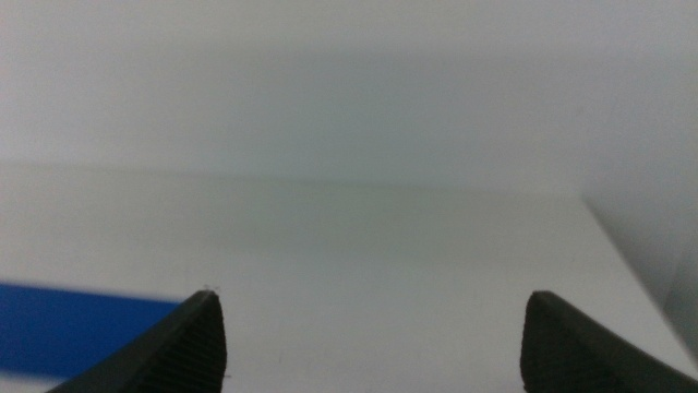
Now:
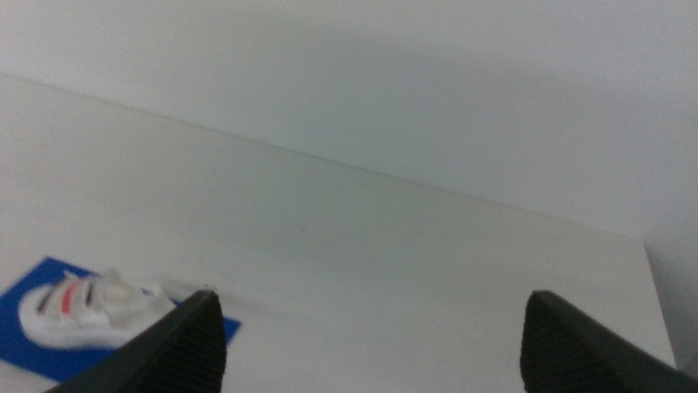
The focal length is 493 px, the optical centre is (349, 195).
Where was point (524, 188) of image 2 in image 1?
[469, 157]
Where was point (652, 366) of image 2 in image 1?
on the gripper
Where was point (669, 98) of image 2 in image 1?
[576, 43]
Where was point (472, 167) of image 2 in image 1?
[418, 145]
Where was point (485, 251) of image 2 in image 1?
[446, 213]
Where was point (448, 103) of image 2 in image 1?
[383, 84]
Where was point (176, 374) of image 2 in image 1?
on the gripper
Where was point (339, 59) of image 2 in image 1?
[274, 58]
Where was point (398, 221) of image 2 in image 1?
[356, 201]
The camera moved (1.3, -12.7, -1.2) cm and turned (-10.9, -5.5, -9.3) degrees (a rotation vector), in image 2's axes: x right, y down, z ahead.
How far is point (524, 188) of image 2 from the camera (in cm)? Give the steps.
Same point in image 1: (469, 157)
Lens distortion: small
Without the rotation = (469, 157) rotated by (10.9, 5.5, 9.3) degrees = (538, 83)
Disparity in y = 83 − 188 = -105 px
Pixels from centre = 83 − 195 = -112 px
Depth = (focal length × move down − pixels from centre × move ahead) ÷ disparity = (493 × (-12.7) − (-112) × (-1.2)) ÷ (-105) = (-6261.1 − 134.4) ÷ (-105) = -6395.5 ÷ (-105) = 60.9 cm
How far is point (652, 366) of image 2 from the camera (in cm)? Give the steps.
Same point in image 1: it moves with the camera, so can't triangulate
Depth by eye ≈ 8.3 cm
